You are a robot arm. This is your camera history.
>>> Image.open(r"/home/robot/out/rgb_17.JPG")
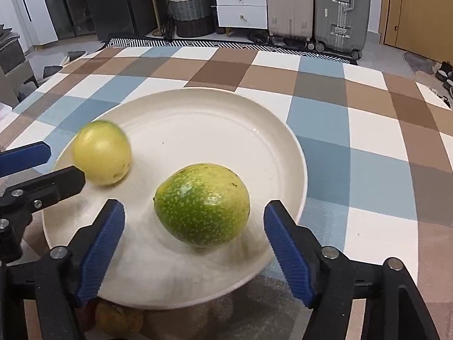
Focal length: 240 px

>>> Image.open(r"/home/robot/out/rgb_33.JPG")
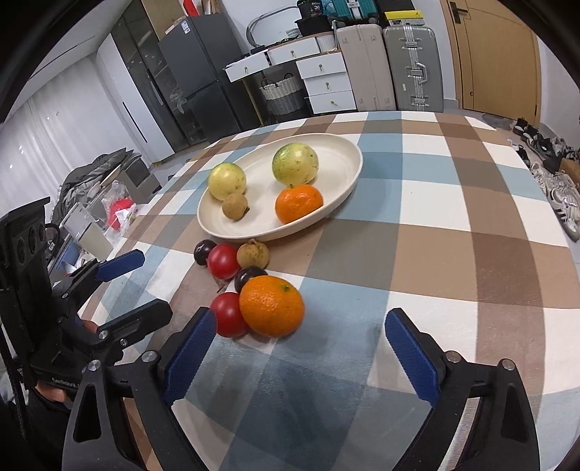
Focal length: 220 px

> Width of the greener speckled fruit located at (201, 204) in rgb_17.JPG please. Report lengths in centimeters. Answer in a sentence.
To fit around the greener speckled fruit located at (201, 204) in rgb_17.JPG, the fingers should spread 4.8 cm.
